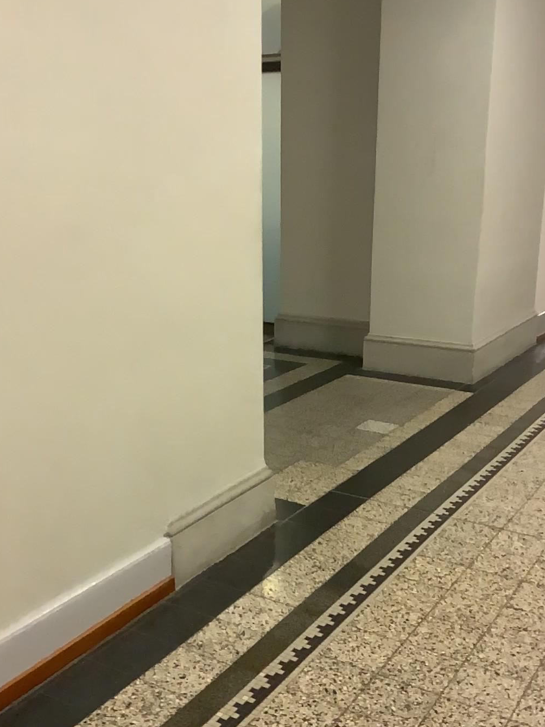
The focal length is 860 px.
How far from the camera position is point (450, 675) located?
8.40 ft

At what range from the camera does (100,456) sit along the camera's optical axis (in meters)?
2.74

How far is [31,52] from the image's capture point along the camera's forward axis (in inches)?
90.9

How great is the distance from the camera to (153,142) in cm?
277

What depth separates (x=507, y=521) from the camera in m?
3.64

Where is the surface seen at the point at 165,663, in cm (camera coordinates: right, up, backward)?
(-33, -93, -263)

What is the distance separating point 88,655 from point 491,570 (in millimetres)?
1513

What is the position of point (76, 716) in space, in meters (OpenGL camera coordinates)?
(-0.55, -0.99, -2.36)

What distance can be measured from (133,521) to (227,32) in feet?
5.64

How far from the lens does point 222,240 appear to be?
3.21 metres

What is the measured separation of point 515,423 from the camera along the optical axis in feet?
15.9

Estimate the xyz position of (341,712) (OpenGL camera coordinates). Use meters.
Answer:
(0.19, -0.99, -2.40)

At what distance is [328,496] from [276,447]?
0.65 meters

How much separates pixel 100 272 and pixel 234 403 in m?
0.98

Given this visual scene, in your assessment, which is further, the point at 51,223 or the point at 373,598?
the point at 373,598

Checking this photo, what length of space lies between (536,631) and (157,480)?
1369mm

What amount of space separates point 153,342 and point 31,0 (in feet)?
3.57

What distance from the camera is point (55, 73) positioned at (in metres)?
2.39

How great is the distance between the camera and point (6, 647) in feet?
8.01
